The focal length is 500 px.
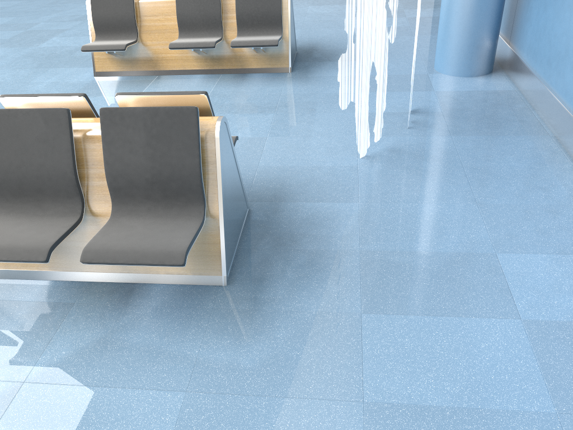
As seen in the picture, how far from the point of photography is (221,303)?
2517 millimetres

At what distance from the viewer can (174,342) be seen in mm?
2322

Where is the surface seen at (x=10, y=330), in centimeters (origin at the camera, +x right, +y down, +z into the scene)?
(-136, 57, 245)

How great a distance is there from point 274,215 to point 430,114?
6.41 ft

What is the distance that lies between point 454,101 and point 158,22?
327cm

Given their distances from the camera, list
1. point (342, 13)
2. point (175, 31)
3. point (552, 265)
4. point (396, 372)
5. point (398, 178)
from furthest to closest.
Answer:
point (342, 13) > point (175, 31) > point (398, 178) > point (552, 265) > point (396, 372)

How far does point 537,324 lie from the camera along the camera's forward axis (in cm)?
229

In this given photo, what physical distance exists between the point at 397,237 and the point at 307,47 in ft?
13.0

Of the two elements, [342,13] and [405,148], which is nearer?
[405,148]

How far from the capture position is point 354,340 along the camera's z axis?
2.27 meters

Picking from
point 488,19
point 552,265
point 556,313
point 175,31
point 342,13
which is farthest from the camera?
point 342,13

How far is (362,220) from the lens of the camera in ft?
9.99

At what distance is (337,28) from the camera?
22.5ft

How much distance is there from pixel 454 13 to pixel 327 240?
309 cm

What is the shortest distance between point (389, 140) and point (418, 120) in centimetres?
48

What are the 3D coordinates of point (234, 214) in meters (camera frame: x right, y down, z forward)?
(-0.30, 0.00, 2.80)

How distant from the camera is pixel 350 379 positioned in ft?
6.88

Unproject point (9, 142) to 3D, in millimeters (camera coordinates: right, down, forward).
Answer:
(-1395, -365, 2501)

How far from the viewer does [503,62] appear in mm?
5131

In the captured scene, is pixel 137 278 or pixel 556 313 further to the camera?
pixel 137 278

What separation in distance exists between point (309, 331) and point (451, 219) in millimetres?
1230

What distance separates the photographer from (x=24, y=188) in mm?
2572
